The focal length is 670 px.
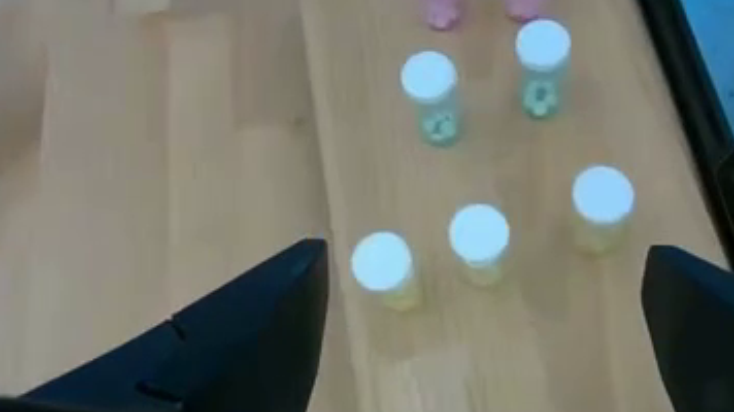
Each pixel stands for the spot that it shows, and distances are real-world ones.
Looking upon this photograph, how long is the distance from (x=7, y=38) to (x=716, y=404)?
0.572 m

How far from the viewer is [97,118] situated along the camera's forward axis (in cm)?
48.7

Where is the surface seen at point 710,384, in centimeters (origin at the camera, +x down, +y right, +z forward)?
(2.3, 4.4, 8.3)

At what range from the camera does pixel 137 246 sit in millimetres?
446

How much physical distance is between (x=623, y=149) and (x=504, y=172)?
6.7 centimetres

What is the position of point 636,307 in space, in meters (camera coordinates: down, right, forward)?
(0.051, 0.135, 0.326)

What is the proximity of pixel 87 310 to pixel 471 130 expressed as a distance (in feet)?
0.863

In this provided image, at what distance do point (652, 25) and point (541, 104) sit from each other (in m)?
0.131

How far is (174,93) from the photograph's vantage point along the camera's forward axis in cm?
48.2

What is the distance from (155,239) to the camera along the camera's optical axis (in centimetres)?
44.5

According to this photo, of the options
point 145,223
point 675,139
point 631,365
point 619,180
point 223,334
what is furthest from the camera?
point 145,223

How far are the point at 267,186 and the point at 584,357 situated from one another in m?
0.225

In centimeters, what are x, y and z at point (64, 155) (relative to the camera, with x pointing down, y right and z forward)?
(-3.6, -20.8, 48.1)

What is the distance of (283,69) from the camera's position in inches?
18.56

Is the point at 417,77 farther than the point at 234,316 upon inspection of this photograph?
Yes

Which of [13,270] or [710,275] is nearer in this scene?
[710,275]

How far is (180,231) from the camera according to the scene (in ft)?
1.454

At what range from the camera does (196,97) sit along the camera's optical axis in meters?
0.477

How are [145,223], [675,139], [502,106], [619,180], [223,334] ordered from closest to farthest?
[223,334] → [619,180] → [675,139] → [502,106] → [145,223]

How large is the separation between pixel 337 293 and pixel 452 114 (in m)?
0.132

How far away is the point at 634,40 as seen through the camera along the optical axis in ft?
1.233

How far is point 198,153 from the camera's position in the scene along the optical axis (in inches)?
18.14

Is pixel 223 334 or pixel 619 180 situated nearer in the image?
pixel 223 334
